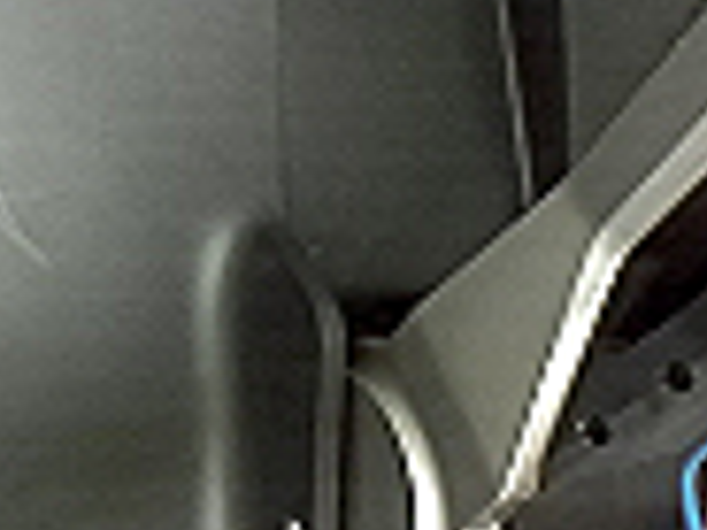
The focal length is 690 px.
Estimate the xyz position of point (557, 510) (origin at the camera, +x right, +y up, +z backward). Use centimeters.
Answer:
(7.6, -9.2, -25.2)

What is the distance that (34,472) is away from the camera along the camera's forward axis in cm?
24.2

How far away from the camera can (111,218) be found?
10.36 inches

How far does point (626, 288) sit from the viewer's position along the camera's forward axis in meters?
0.208

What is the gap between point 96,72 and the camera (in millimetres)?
264

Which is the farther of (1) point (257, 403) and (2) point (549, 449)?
(1) point (257, 403)

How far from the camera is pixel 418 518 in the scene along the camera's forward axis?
0.766ft

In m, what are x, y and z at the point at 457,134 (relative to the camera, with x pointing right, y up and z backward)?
(0.060, 0.076, -0.401)

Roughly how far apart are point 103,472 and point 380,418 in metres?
0.104

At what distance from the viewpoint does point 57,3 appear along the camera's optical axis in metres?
0.258

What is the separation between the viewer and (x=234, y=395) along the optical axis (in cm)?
27.5

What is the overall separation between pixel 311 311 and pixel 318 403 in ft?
0.115

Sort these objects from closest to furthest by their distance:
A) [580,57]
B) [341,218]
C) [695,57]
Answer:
[695,57] < [341,218] < [580,57]

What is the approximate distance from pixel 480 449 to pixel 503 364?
29mm

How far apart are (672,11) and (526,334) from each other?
361mm

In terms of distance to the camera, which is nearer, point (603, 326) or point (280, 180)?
point (603, 326)

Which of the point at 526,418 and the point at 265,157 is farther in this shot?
the point at 265,157

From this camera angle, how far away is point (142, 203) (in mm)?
269

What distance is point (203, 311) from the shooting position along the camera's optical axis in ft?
0.910

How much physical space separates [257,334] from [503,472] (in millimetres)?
111

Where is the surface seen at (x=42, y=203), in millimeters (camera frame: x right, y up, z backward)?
(-111, 22, -251)

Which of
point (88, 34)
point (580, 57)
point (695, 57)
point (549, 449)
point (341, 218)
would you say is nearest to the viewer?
point (695, 57)

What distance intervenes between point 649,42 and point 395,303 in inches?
10.09
